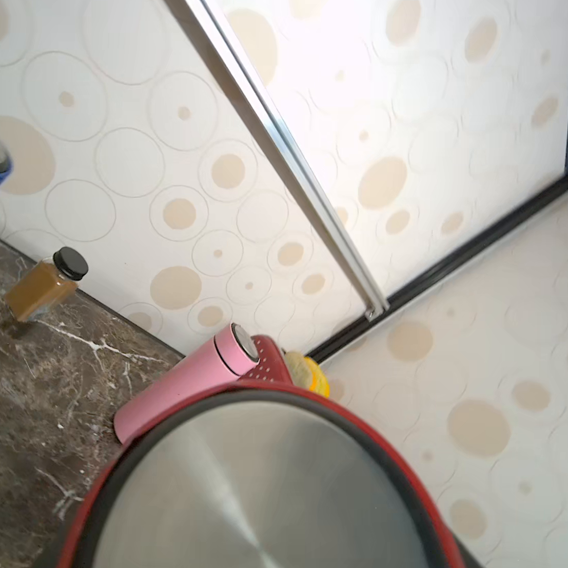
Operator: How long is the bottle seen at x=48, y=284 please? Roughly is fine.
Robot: 4 inches
